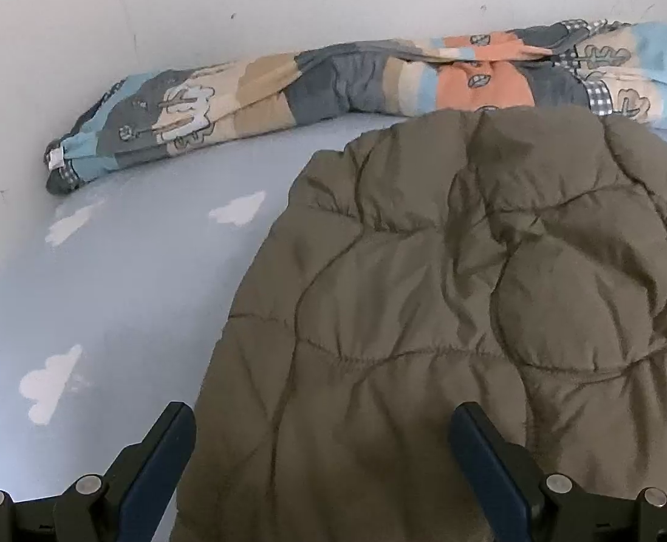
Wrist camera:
Prompt: Measured from the camera, is the point at [160, 392] farther than the point at [288, 526]?
Response: yes

Prompt: Measured from the camera, is the point at [393, 5] farther than the point at [172, 248]?
Response: yes

Prompt: Measured from the camera, is the point at [455, 268] farther than the point at [97, 201]?
Response: no

Prompt: In the actual world, the point at [288, 526] is how far from the point at [455, 268]? Measure in metres. No need to be exact. Use a full sentence.
Response: The estimated distance from the point at [455, 268] to the point at [288, 526] is 0.13m.

Prompt: In this picture, how far from the camera is the point at [140, 307]? Measure in metres. No need to be exact. Use a full sentence.
Response: The point at [140, 307] sits 0.37m from the camera.

Prompt: Calculate the distance from the point at [140, 307] to the point at [393, 5]. Measure in metres. No need to be exact. Use a full sentence.
Response: The point at [140, 307] and the point at [393, 5] sit about 1.02m from each other.

